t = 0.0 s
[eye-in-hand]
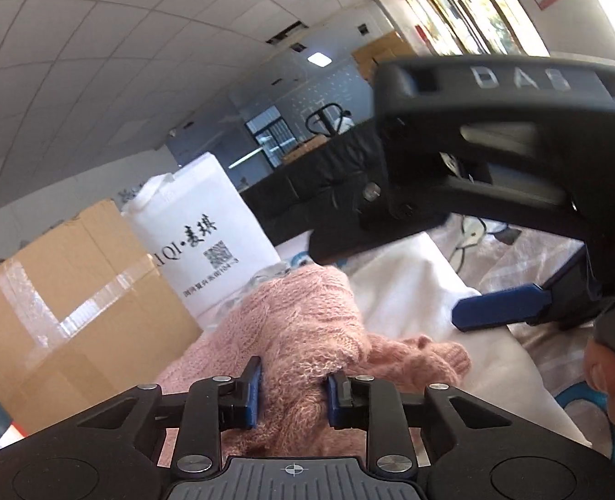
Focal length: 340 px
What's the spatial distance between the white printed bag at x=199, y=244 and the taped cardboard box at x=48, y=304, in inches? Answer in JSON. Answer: {"answer_in": 12.3}
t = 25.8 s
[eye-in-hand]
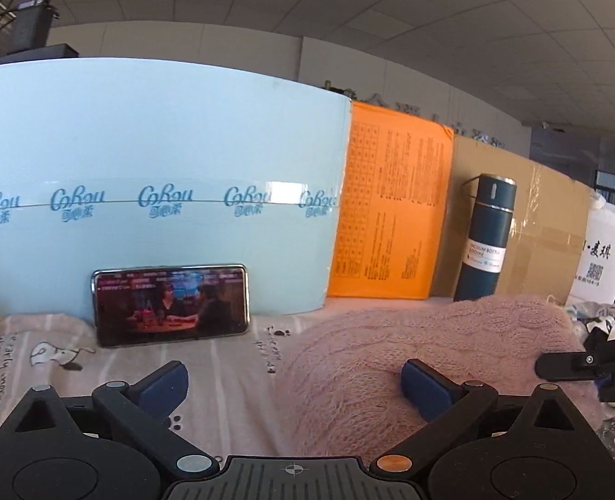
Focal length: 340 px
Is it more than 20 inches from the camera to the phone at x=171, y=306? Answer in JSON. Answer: {"answer": false}
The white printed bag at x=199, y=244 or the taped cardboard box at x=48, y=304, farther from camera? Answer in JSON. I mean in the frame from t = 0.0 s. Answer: {"answer": "white printed bag"}
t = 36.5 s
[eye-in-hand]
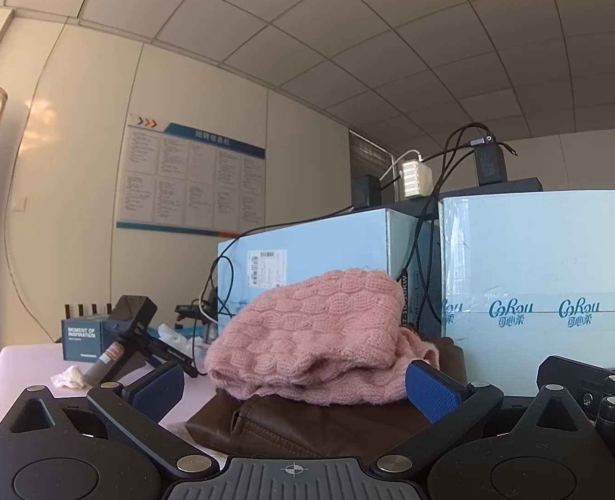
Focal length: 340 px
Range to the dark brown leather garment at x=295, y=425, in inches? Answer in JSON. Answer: {"answer_in": 9.3}
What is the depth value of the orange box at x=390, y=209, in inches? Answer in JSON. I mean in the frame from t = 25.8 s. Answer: {"answer_in": 19.7}
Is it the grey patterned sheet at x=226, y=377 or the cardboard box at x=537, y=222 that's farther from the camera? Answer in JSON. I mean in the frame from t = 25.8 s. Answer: {"answer": "cardboard box"}
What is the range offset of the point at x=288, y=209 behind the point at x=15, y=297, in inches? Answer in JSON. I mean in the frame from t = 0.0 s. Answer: {"answer_in": 57.9}
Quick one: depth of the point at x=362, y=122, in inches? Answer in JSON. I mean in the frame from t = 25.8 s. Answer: {"answer_in": 18.2}
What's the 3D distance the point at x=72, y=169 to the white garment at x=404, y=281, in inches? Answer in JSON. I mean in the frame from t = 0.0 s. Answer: {"answer_in": 195.6}
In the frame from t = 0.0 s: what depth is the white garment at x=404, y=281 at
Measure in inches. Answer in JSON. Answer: {"answer_in": 9.2}
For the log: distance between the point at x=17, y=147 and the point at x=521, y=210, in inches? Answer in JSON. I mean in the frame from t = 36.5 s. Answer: {"answer_in": 88.6}
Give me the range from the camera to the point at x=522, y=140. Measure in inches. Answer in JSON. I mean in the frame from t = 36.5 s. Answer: {"answer_in": 135.5}
